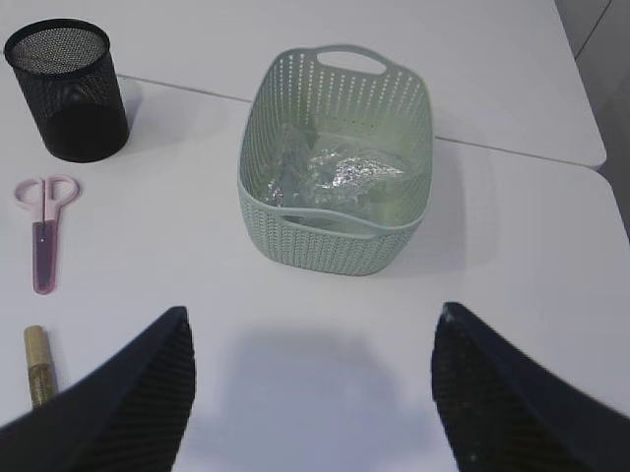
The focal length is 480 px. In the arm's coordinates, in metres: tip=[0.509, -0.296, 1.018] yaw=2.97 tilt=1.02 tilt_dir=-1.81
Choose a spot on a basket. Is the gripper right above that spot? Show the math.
Basket: at (340, 237)
Spot straight below the gripper: (266, 460)
Gap right in the picture ≈ 0.046 m
Gap up in the picture ≈ 0.140 m
Picture right, in the arm's axes = (cos(yaw), sin(yaw)) = (cos(2.97), sin(2.97)) = (-0.985, 0.171)
Picture up, in the arm's axes = (-sin(yaw), cos(yaw)) = (-0.171, -0.985)
Move = gap right * picture right + gap up * picture up = 0.046 * (-0.985, 0.171) + 0.140 * (-0.171, -0.985) = (-0.069, -0.130) m
New position = tip + move = (0.509, -0.296) + (-0.069, -0.130) = (0.440, -0.426) m
Length of the move = sqrt((-0.069)^2 + (-0.130)^2) = 0.147 m
Lined up (within 0.02 m)? 0.147 >= 0.02, so no
